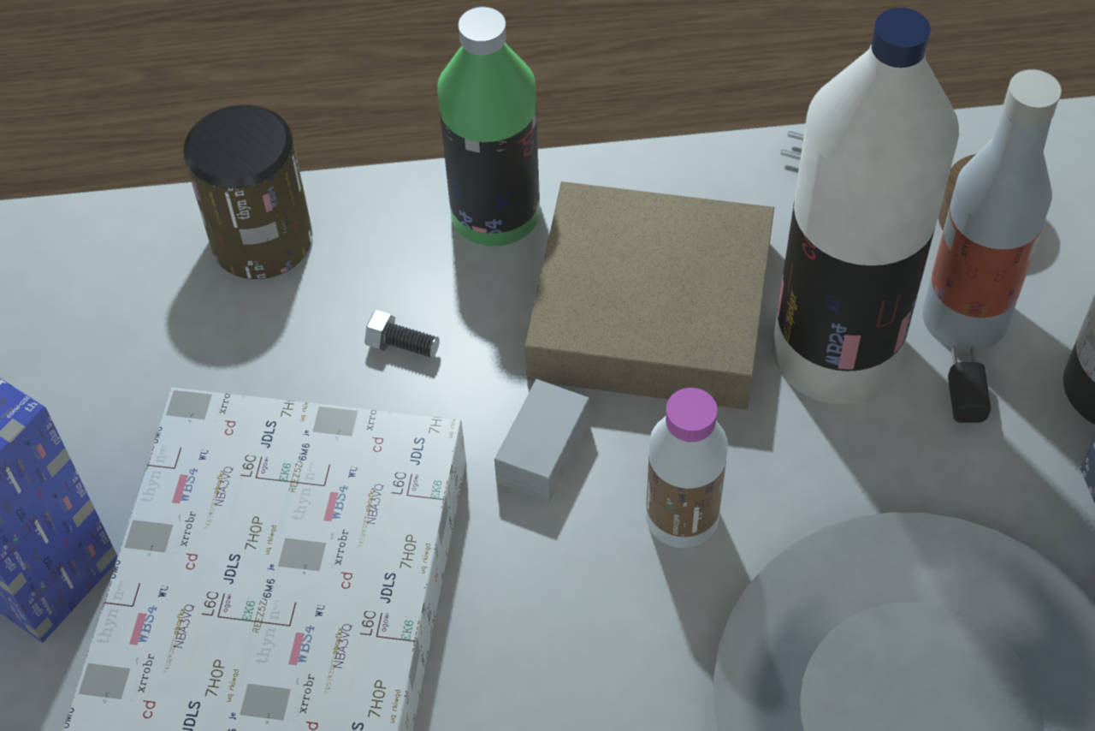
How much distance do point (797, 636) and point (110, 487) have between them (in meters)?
0.460

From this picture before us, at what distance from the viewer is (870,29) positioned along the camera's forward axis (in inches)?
102.17

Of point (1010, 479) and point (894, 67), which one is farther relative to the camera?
point (1010, 479)

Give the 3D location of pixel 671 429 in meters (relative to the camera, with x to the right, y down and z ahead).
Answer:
(0.074, 0.038, 1.030)

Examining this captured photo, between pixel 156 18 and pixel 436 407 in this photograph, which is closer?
pixel 436 407

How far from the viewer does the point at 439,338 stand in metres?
1.202

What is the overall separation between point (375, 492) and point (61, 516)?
19.0cm

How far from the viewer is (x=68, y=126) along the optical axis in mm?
2521

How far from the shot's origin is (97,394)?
1199 mm

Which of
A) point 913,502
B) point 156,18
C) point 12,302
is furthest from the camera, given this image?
point 156,18

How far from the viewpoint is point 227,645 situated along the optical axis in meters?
1.035

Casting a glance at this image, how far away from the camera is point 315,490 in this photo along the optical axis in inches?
43.01

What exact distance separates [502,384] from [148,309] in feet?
0.858

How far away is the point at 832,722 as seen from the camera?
1.050 metres

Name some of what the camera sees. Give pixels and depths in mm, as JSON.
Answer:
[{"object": "bottle", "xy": [489, 134], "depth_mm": 1163}, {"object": "box", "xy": [650, 294], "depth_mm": 1184}]

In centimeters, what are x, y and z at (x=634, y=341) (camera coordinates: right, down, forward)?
(5.8, -1.6, 116.2)

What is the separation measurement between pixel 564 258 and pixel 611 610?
0.829 ft

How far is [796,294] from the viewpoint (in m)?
1.115
